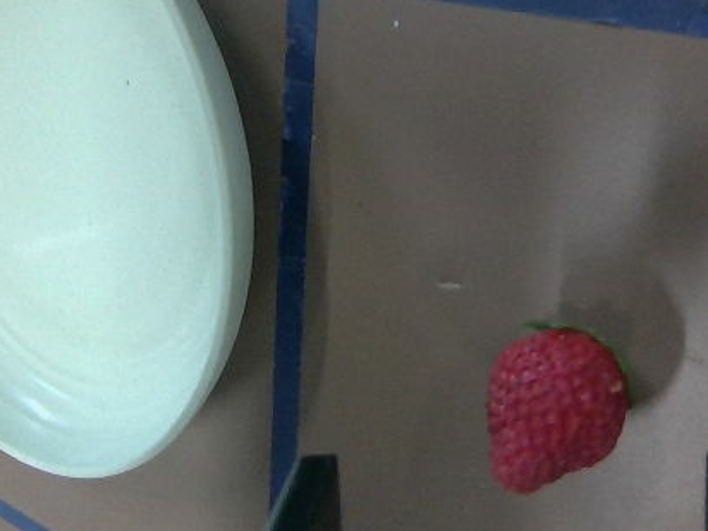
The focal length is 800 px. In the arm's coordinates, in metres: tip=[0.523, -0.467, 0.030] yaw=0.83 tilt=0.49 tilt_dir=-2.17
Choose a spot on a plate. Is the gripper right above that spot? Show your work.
Plate: at (81, 172)
Going straight down, the gripper lands at: (541, 464)
Offset right in the picture ≈ -0.162 m
Offset up in the picture ≈ 0.054 m
Picture right, in the arm's axes = (cos(yaw), sin(yaw)) = (cos(0.83), sin(0.83)) = (0.675, 0.738)
Picture up, in the arm's axes = (-sin(yaw), cos(yaw)) = (-0.738, 0.675)
Move = offset right * picture right + offset up * picture up = -0.162 * (0.675, 0.738) + 0.054 * (-0.738, 0.675) = (-0.149, -0.083) m
New position = tip + move = (0.523, -0.467) + (-0.149, -0.083) = (0.374, -0.550) m
Length of the move = sqrt((-0.149)^2 + (-0.083)^2) = 0.171 m
Lined up (within 0.02 m)? 0.171 >= 0.02, so no
